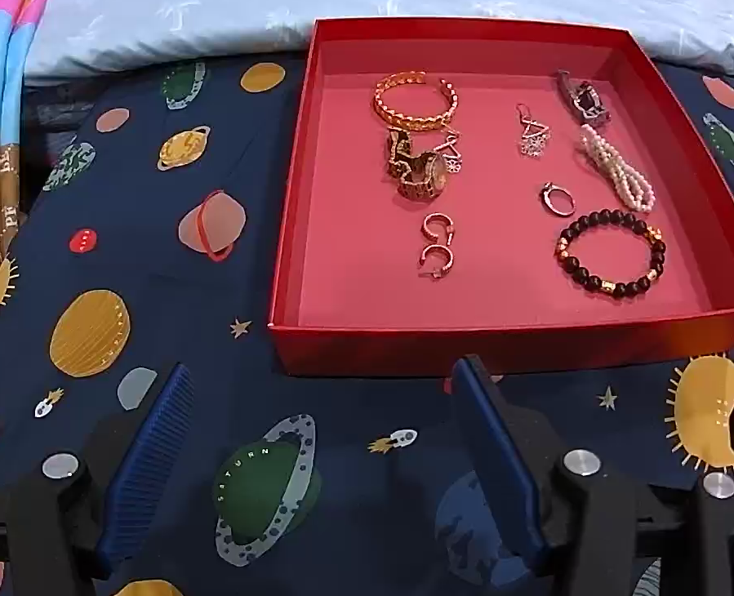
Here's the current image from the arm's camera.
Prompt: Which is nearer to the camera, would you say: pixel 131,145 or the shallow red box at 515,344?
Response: Going with the shallow red box at 515,344.

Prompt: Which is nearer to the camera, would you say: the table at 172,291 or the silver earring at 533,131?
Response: Going with the table.

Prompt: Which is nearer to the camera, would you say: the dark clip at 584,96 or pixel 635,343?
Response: Going with pixel 635,343.

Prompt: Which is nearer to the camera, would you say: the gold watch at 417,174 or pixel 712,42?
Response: Going with the gold watch at 417,174.

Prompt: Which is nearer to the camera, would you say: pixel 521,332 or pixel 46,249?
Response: Going with pixel 521,332.

